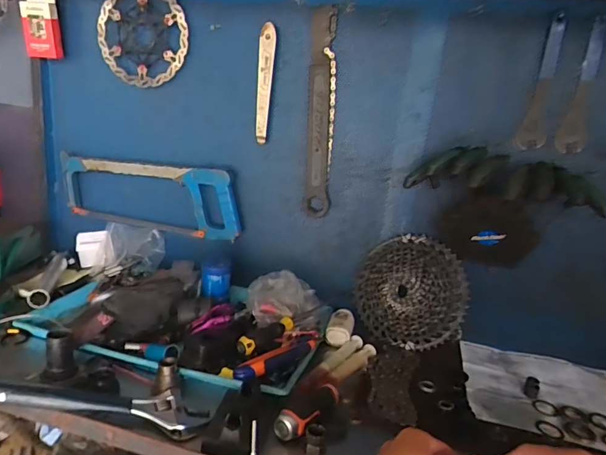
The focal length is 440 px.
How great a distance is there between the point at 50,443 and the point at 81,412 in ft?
0.58

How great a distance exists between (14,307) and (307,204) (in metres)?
0.55

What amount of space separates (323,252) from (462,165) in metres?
0.30

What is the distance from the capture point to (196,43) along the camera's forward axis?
796 millimetres

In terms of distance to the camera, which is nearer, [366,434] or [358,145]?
[366,434]

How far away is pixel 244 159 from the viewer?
82.2 centimetres

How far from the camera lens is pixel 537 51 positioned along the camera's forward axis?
25.60 inches

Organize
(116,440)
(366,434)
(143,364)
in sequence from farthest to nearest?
(143,364), (366,434), (116,440)

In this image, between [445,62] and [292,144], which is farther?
[292,144]

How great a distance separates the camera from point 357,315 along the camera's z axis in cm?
80.6

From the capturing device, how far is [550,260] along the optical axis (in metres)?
0.73

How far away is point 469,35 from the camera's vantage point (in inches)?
26.50

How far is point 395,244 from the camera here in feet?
2.55

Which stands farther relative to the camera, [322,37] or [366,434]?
[322,37]

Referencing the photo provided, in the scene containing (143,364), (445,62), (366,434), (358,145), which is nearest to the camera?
(366,434)

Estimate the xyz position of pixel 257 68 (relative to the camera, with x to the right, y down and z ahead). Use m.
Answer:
(-0.078, -0.273, 0.761)

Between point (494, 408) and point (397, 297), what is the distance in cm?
21.1

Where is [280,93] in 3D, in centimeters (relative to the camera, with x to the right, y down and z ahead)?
(-3.9, -23.4, 77.2)

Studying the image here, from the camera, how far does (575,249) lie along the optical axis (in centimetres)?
67.6

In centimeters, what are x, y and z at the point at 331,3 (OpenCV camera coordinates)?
(4.5, -35.6, 70.5)

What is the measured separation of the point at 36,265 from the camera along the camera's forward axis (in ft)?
3.08

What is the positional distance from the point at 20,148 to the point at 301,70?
0.71 metres

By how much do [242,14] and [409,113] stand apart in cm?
32.6
